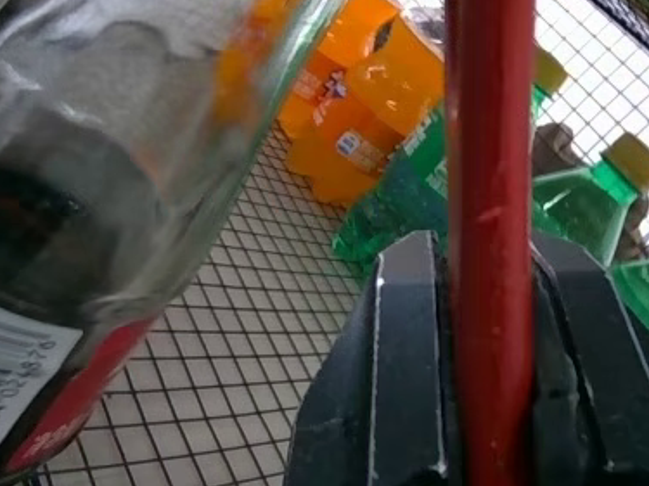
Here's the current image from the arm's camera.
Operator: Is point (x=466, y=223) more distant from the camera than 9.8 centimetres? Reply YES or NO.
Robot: NO
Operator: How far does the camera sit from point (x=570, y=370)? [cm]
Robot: 6.3
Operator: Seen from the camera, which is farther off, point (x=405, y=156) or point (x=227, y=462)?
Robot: point (x=405, y=156)
